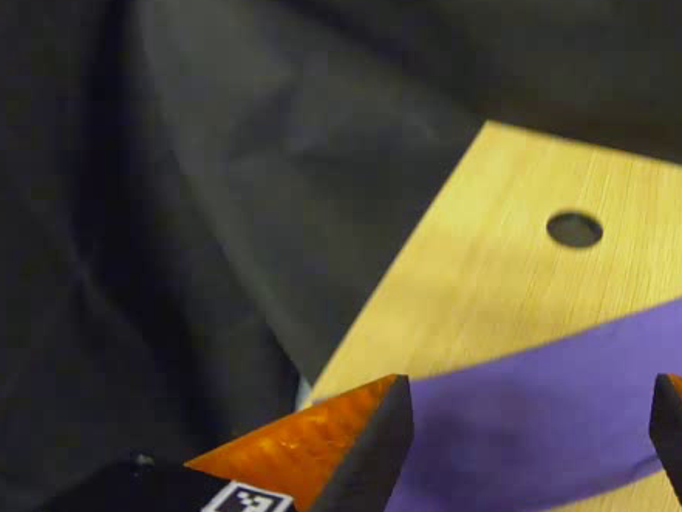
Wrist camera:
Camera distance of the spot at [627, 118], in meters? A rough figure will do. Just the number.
0.45
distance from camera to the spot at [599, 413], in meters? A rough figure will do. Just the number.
0.31
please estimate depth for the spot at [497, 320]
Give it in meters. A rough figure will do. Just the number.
0.40
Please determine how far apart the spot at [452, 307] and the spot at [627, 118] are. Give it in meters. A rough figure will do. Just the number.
0.31
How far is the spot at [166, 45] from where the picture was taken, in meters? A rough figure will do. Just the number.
0.59
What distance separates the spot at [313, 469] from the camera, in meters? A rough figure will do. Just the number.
0.11
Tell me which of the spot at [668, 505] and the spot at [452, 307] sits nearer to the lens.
spot at [668, 505]
